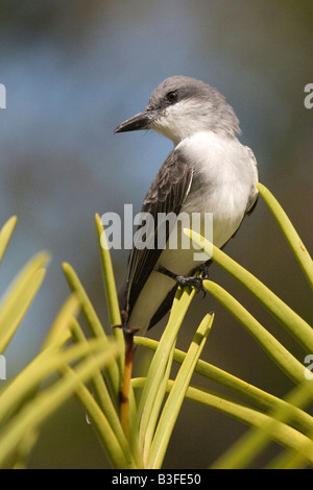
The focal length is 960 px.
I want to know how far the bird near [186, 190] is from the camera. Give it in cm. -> approx. 62.6 centimetres
